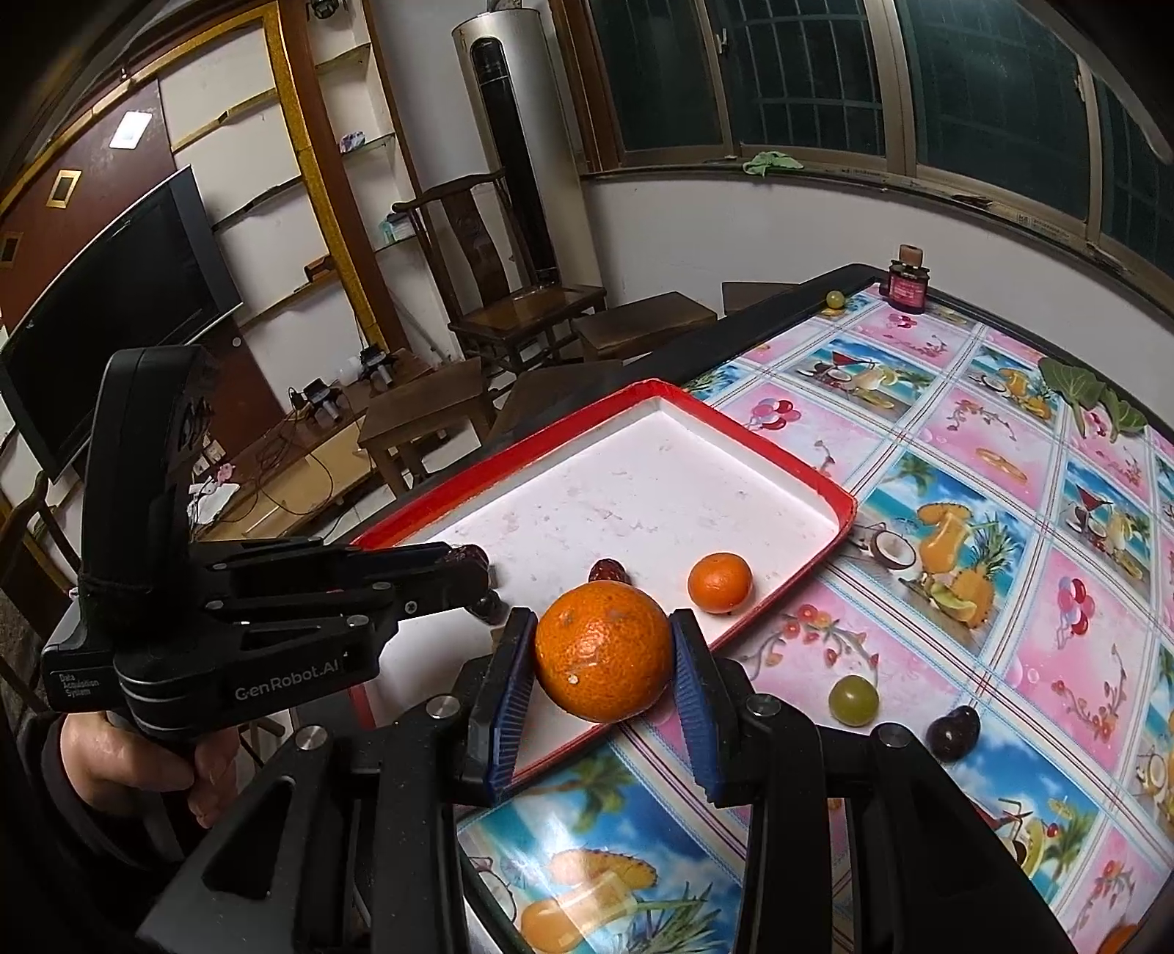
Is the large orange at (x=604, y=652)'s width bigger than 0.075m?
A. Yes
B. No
B
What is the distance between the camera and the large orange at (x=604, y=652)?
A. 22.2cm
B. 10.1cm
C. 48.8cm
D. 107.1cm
B
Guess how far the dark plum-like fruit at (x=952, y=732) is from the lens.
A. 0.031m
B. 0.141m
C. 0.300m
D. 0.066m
B
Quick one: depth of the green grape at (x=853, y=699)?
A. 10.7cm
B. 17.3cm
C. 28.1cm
B
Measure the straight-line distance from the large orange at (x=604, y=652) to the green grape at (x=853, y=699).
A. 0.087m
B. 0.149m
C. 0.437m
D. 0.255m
B
